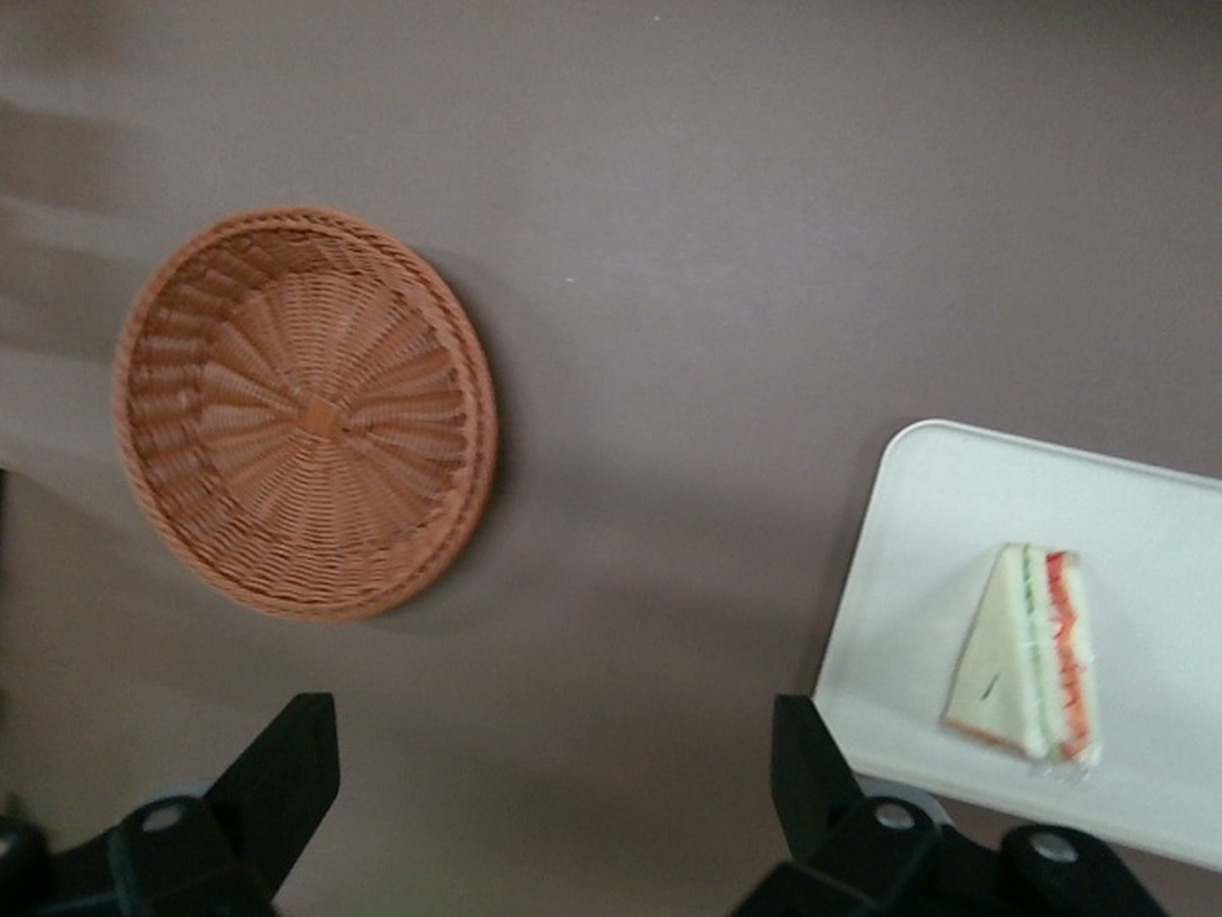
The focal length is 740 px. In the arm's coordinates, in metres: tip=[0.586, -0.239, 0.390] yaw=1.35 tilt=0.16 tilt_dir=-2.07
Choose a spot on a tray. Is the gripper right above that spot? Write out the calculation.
Tray: at (961, 491)
Going straight down, the gripper lands at: (675, 474)
Offset right in the image ≈ 0.198 m
Offset up in the image ≈ -0.011 m
Image right, in the arm's axes = (cos(yaw), sin(yaw)) = (cos(1.35), sin(1.35)) = (0.219, 0.976)
Image up, in the arm's axes = (-sin(yaw), cos(yaw)) = (-0.976, 0.219)
Move = offset right * image right + offset up * image up = 0.198 * (0.219, 0.976) + (-0.011) * (-0.976, 0.219) = (0.054, 0.191) m
Goal = tip + move = (0.586, -0.239) + (0.054, 0.191) = (0.640, -0.048) m
Length of the move = sqrt(0.054^2 + 0.191^2) = 0.198 m
Lined up (within 0.02 m)? 0.198 >= 0.02, so no
